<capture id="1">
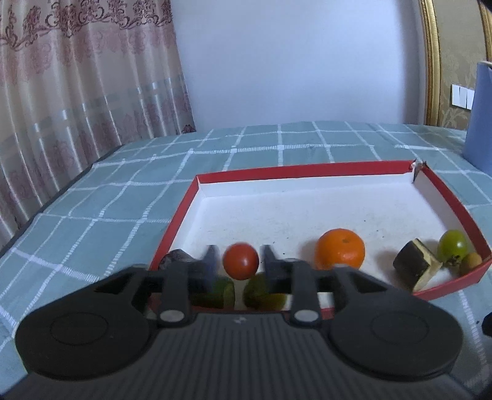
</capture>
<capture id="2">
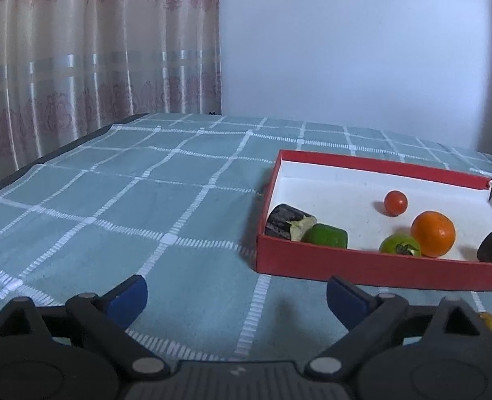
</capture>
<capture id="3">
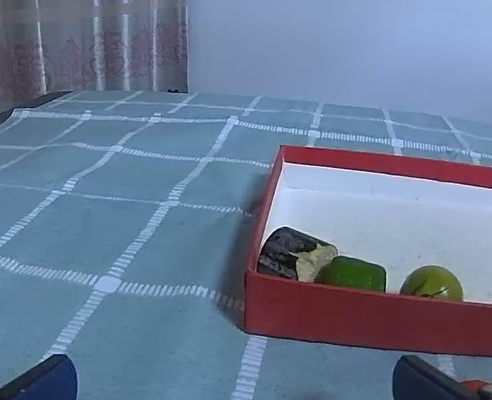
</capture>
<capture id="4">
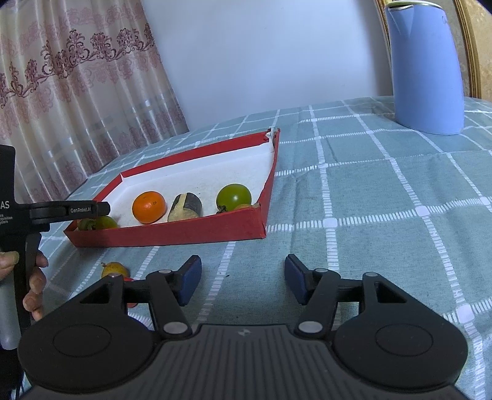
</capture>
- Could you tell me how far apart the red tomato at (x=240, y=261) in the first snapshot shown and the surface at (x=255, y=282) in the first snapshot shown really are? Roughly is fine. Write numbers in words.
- Two centimetres
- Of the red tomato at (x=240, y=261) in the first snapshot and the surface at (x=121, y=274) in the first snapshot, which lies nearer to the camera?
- The surface at (x=121, y=274) in the first snapshot
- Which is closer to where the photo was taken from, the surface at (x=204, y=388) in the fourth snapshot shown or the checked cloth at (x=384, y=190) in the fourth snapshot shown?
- The surface at (x=204, y=388) in the fourth snapshot shown
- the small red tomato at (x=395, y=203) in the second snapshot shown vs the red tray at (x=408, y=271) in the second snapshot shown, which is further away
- The small red tomato
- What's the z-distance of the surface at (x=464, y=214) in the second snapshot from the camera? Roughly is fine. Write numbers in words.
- Thirty centimetres
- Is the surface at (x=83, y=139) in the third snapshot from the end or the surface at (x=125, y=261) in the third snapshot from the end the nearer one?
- The surface at (x=125, y=261) in the third snapshot from the end
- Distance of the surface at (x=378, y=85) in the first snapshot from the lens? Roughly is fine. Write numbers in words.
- Seventy-nine centimetres
